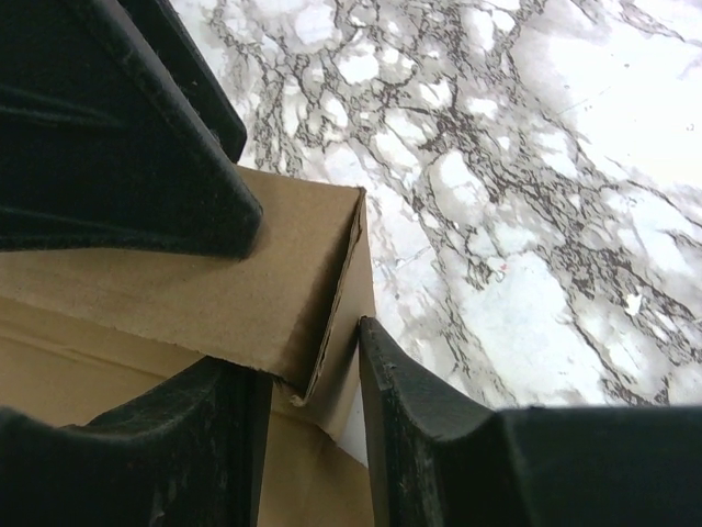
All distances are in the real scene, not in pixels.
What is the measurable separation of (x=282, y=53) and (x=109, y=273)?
198 millimetres

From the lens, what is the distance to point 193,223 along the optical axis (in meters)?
0.094

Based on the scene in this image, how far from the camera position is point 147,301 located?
102mm

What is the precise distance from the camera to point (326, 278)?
10.5 centimetres

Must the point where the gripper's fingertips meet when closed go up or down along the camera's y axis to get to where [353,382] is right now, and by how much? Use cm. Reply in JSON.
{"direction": "down", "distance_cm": 2.0}

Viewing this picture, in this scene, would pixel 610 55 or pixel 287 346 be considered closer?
pixel 287 346

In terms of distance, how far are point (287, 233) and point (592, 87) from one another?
19.6 cm

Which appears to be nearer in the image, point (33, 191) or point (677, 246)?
point (33, 191)

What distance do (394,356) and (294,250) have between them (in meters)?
0.032

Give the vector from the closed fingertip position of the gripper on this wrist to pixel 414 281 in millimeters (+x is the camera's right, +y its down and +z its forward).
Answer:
(37, -12, 49)

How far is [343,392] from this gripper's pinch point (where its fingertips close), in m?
0.023

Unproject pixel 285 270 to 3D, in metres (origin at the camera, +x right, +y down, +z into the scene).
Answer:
(-0.014, 0.002, 0.104)

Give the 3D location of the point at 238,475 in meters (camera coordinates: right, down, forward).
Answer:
(-0.022, 0.041, 0.090)

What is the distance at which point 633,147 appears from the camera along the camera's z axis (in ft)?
0.707

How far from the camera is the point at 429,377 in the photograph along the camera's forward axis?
95 mm

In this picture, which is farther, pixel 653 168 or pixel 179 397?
pixel 653 168

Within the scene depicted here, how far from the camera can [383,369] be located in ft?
0.322

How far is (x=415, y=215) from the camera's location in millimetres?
211

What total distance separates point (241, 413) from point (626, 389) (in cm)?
14.5

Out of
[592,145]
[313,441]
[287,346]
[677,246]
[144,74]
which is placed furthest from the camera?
[592,145]

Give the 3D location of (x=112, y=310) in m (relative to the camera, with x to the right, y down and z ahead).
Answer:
(-0.052, 0.010, 0.101)

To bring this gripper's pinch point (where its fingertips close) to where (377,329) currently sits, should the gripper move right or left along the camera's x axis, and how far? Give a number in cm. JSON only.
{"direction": "right", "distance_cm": 1.8}

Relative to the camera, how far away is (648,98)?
0.226 m

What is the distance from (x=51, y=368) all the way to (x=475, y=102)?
228mm

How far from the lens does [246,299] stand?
0.101 metres

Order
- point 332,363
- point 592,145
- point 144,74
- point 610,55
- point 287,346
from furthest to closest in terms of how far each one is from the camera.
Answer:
point 610,55 → point 592,145 → point 332,363 → point 287,346 → point 144,74

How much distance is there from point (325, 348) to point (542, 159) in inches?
6.15
